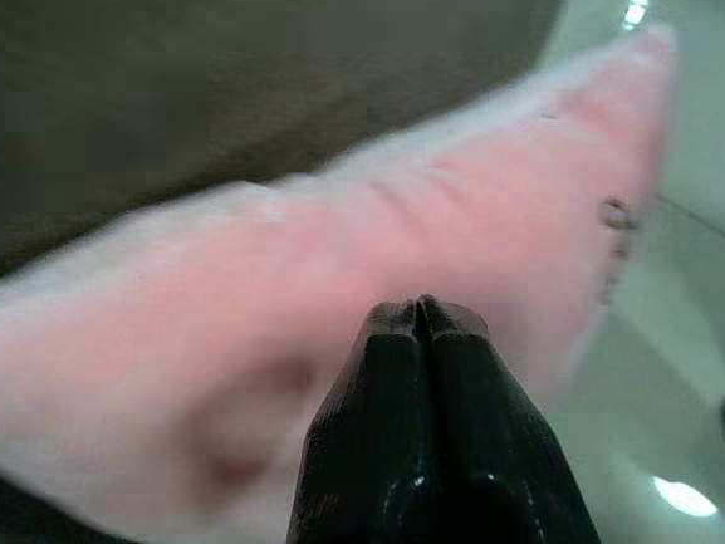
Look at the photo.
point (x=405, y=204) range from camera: 16.6 cm
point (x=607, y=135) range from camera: 19.8 cm
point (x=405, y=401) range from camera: 6.7 cm
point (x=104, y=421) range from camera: 13.1 cm
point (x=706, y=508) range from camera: 47.9 cm
